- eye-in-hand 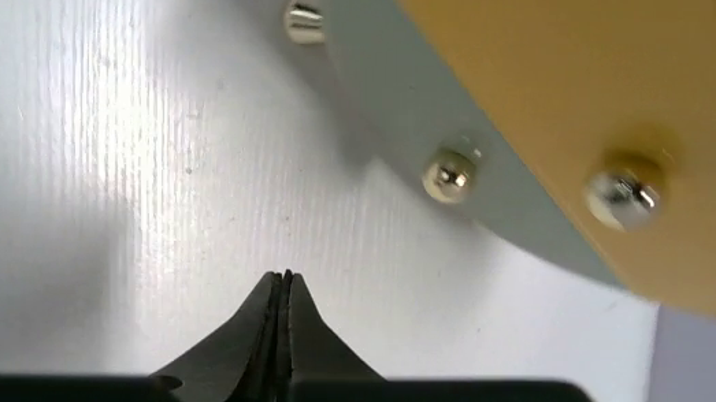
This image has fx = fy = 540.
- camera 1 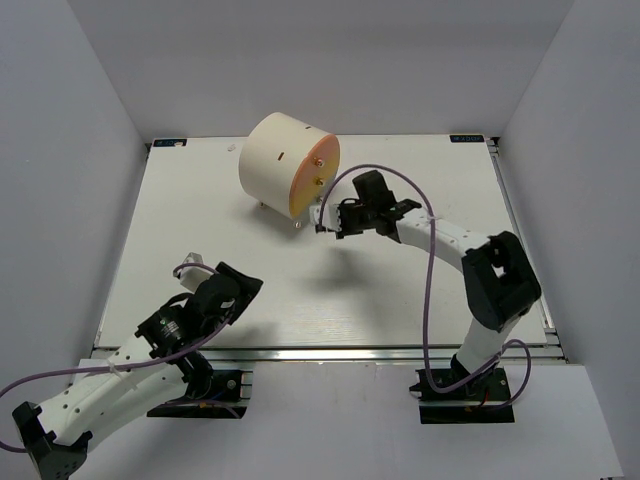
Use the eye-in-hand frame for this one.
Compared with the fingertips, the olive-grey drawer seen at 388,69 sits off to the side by 3.7 cm right.
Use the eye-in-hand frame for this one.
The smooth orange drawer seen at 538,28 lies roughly 9.5 cm from the fingertips.
